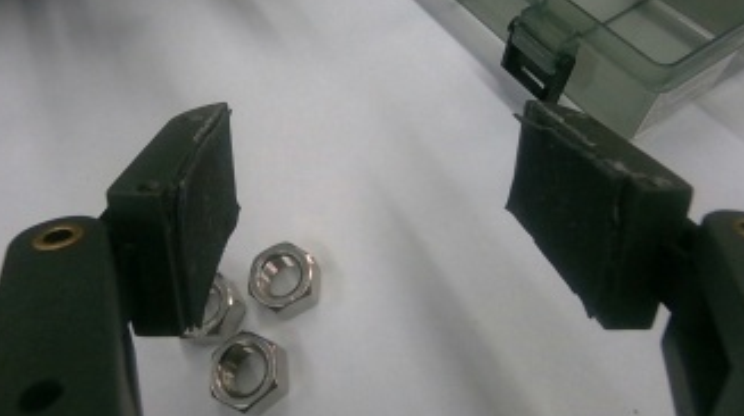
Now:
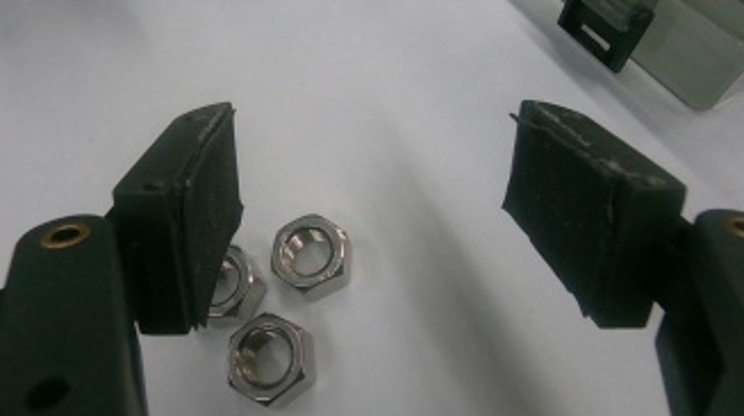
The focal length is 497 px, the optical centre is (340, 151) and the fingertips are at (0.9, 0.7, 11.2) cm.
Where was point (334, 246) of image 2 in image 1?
[303, 270]
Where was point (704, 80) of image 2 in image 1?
[625, 114]
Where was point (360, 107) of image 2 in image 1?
[329, 143]
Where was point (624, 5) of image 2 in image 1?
[550, 52]
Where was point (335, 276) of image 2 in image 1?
[304, 296]
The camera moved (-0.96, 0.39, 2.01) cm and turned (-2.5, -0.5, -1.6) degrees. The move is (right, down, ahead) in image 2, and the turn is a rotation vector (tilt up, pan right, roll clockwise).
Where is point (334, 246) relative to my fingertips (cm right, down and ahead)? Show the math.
Match in image 1: (303, 270)
Lens distortion: small
Without the rotation = (303, 270) rotated by (2.5, 0.5, 1.6) degrees = (305, 246)
Disparity in x = 305 - 334 = -29 px
Pixels from centre = 305 - 340 = -35 px
Depth = (focal length × move right - pixels from centre × move ahead) / disparity = (497 × (-0.96) - (-35) × 2.01) / (-29) = (-477.12 - (-70.35)) / (-29) = -406.77 / (-29) = 14.0 cm
Right of the camera = (x - centre x) × depth / focal length = (334 - 340) × 14.0 / 497 = -0.2 cm
Down from the camera = (y - centre y) × depth / focal length = (246 - 151) × 14.0 / 497 = 2.7 cm
From the fingertips = (right, down, depth) - fingertips = (-0.2, 2.7, 14.0) - (0.9, 0.7, 11.2) = (-1.1, 2.0, 2.8) cm
Would closing now pinch that exact spot? no
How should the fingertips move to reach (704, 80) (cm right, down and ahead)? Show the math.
Match in image 1: (625, 114)
Lens distortion: small
Without the rotation = (625, 114) rotated by (2.5, 0.5, 1.6) degrees = (633, 100)
Disparity in x = 633 - 704 = -71 px
Pixels from centre = 633 - 340 = 293 px
Depth = (focal length × move right - pixels from centre × move ahead) / disparity = (497 × (-0.96) - 293 × 2.01) / (-71) = (-477.12 - 588.93) / (-71) = -1066.05 / (-71) = 15.0 cm
Right of the camera = (x - centre x) × depth / focal length = (704 - 340) × 15.0 / 497 = 11.0 cm
Down from the camera = (y - centre y) × depth / focal length = (80 - 151) × 15.0 / 497 = -2.1 cm
From the fingertips = (right, down, depth) - fingertips = (11.0, -2.1, 15.0) - (0.9, 0.7, 11.2) = (10.1, -2.8, 3.8) cm
Would closing now pinch that exact spot? no
